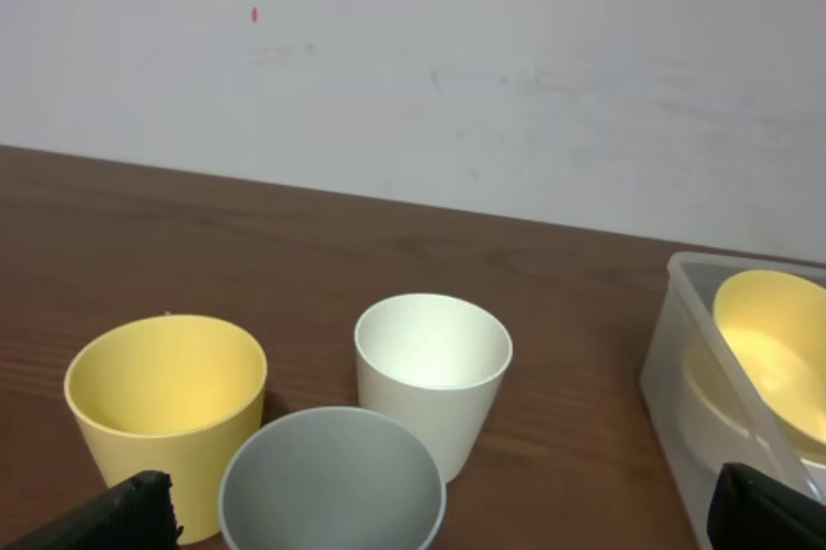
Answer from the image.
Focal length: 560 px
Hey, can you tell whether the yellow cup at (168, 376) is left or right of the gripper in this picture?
Left.

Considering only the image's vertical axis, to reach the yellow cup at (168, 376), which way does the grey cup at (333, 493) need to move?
Up.

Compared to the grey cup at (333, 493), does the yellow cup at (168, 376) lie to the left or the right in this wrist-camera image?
Left.

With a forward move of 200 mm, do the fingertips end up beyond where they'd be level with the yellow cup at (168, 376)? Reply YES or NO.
YES.

